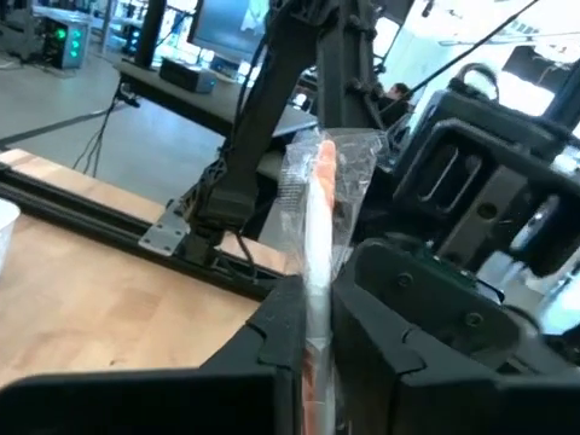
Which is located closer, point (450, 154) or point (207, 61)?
point (450, 154)

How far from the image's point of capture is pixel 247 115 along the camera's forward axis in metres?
0.480

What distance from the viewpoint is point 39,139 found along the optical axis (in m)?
2.618

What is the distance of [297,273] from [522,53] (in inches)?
185.74

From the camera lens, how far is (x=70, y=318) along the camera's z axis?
0.423 m

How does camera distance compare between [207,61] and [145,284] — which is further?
[207,61]

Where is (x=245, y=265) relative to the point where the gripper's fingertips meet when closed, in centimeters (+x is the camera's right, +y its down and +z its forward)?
(-7.8, 5.6, 51.6)

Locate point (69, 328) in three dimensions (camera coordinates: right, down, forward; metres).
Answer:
(-0.238, 0.119, 0.411)

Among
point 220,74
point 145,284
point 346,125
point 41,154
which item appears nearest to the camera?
point 346,125

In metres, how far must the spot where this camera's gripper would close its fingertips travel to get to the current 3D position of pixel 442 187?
0.068

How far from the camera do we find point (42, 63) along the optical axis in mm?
4061

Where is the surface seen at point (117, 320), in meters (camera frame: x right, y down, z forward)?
(-0.201, 0.120, 0.448)

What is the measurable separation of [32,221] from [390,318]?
59.9cm

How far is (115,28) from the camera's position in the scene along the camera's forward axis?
473.5cm

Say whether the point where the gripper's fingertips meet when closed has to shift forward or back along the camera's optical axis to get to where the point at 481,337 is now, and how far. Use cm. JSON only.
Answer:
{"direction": "forward", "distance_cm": 2.0}

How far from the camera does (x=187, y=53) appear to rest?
1.001 meters

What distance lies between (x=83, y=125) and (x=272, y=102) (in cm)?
319.8

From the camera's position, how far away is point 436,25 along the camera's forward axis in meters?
3.892

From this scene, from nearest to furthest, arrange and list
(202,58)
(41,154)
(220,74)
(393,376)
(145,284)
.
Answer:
(393,376) → (145,284) → (202,58) → (220,74) → (41,154)

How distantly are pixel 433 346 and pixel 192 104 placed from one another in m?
0.977

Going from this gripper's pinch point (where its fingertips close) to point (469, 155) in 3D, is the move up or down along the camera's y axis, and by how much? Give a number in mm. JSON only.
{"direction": "up", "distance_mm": 42}

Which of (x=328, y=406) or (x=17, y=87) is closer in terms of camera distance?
(x=328, y=406)

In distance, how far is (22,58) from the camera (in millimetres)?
3893

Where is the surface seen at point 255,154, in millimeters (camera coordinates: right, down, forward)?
(-45, -82, 509)

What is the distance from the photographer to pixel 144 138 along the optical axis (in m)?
3.335

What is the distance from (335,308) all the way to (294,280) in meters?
0.013

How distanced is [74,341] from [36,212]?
0.247m
